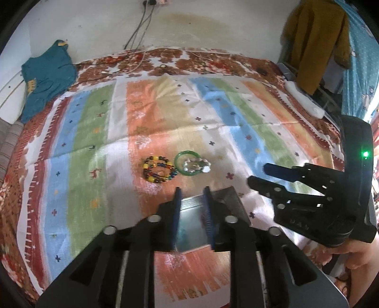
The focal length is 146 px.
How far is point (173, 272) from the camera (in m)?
0.206
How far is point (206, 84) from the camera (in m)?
0.666
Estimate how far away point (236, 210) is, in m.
0.270
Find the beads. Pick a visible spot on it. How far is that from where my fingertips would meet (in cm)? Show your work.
Where the fingertips would meet: pixel (191, 194), depth ≈ 13.1 cm
Beads: pixel (158, 169), depth ≈ 35.2 cm
Ahead = object depth - fingertip depth = 35.2 - 13.1 = 22.1 cm
Right of the fingertips ≈ -8.3 cm
Down from the fingertips ≈ -0.2 cm
Total distance = sqrt(ahead^2 + right^2 + down^2) = sqrt(22.1^2 + (-8.3)^2 + (-0.2)^2) = 23.6 cm
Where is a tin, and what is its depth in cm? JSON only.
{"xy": [233, 196], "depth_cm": 27.6}
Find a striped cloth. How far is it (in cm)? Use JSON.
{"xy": [118, 133], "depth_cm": 39.7}
